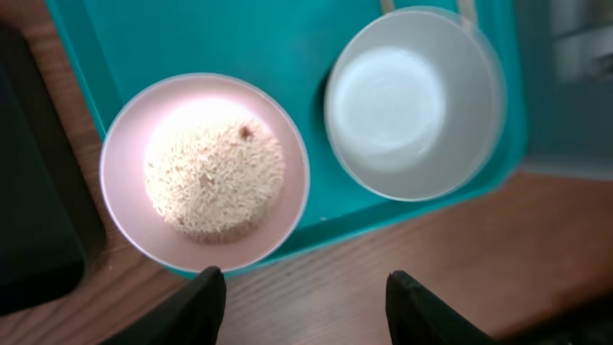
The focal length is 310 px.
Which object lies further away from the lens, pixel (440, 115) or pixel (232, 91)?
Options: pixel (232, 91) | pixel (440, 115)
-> pixel (440, 115)
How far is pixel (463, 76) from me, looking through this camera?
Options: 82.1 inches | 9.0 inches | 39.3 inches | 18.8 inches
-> 9.0 inches
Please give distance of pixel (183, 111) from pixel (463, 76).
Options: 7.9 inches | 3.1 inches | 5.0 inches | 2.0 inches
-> 7.9 inches
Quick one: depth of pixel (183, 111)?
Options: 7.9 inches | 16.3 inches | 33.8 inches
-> 7.9 inches
